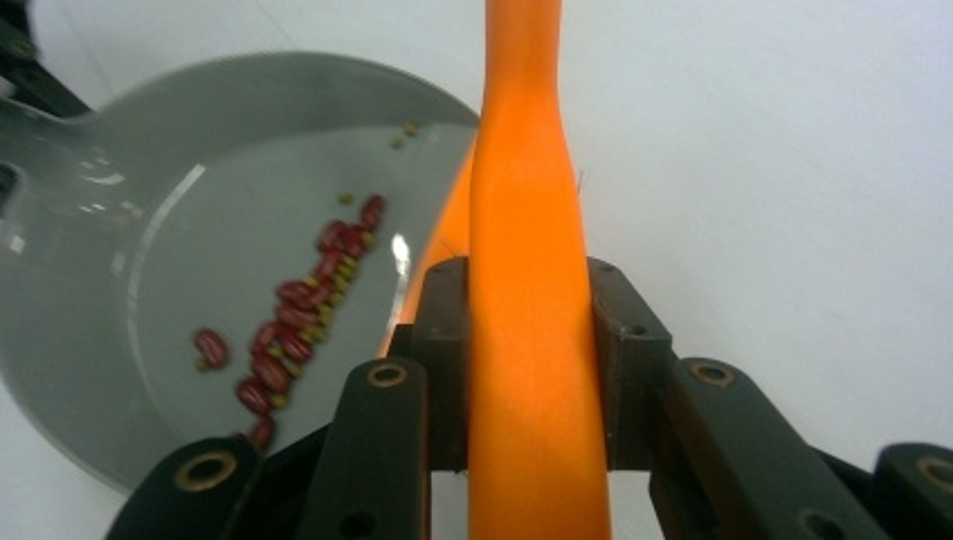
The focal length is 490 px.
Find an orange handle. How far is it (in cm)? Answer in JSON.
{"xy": [538, 448], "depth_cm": 7.5}
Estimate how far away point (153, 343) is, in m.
0.186
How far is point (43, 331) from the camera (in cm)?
17.7
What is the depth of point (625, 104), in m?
0.238
